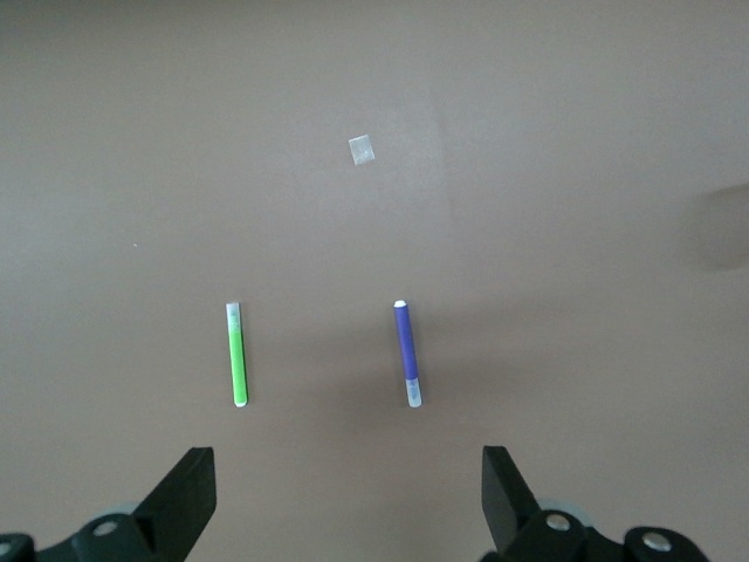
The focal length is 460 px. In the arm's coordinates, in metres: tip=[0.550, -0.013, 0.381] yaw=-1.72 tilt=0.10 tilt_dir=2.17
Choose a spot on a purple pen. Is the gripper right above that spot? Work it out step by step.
Purple pen: pixel (402, 309)
Going straight down, the gripper lands at: (393, 287)
Error right in the picture ≈ 0.010 m
Error up in the picture ≈ -0.027 m
Picture right, in the arm's axes = (cos(yaw), sin(yaw)) = (cos(-1.72), sin(-1.72)) = (-0.149, -0.989)
Picture up, in the arm's axes = (-sin(yaw), cos(yaw)) = (0.989, -0.149)
Move = error right × picture right + error up × picture up = 0.010 × (-0.149, -0.989) + (-0.027) × (0.989, -0.149) = (-0.028, -0.006) m
New position = tip + move = (0.550, -0.013) + (-0.028, -0.006) = (0.522, -0.019) m
Length of the move = √((-0.028)² + (-0.006)²) = 0.029 m
Lined up (within 0.02 m)? 0.029 ≥ 0.02, so no
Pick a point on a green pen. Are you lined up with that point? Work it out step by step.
Green pen: pixel (232, 307)
Going straight down, the gripper lands at: (393, 287)
Error right in the picture ≈ -0.198 m
Error up in the picture ≈ -0.023 m
Picture right, in the arm's axes = (cos(yaw), sin(yaw)) = (cos(-1.72), sin(-1.72)) = (-0.149, -0.989)
Picture up, in the arm's axes = (-sin(yaw), cos(yaw)) = (0.989, -0.149)
Move = error right × picture right + error up × picture up = -0.198 × (-0.149, -0.989) + (-0.023) × (0.989, -0.149) = (0.007, 0.199) m
New position = tip + move = (0.550, -0.013) + (0.007, 0.199) = (0.557, 0.186) m
Length of the move = √(0.007² + 0.199²) = 0.199 m
Lined up (within 0.02 m)? 0.199 ≥ 0.02, so no
